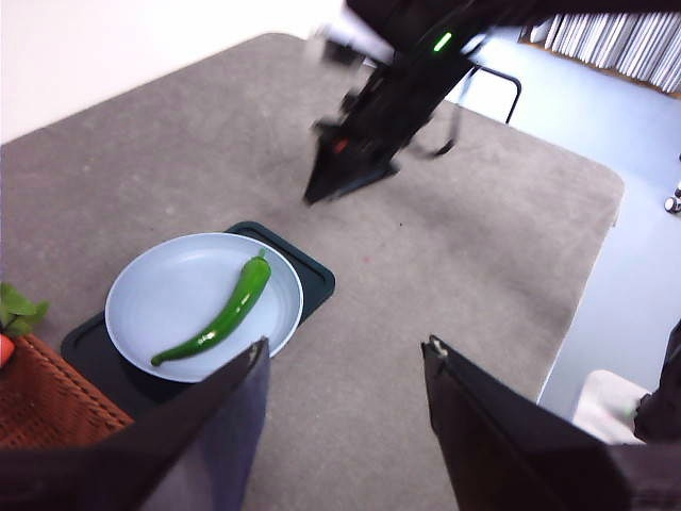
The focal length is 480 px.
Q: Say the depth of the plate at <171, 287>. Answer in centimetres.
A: Somewhere near 55.8 centimeters.
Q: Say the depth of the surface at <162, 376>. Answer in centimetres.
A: Somewhere near 46.8 centimeters.
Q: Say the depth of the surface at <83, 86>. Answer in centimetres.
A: Somewhere near 76.5 centimeters.
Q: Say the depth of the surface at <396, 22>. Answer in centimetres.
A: Somewhere near 36.7 centimeters.
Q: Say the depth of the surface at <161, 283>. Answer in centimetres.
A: Somewhere near 56.0 centimeters.
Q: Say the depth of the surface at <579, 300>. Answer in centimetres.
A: Somewhere near 62.8 centimeters.
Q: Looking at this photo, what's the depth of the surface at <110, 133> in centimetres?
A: It's 74.5 centimeters away.
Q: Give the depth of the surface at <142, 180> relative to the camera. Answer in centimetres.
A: 68.1 centimeters from the camera.
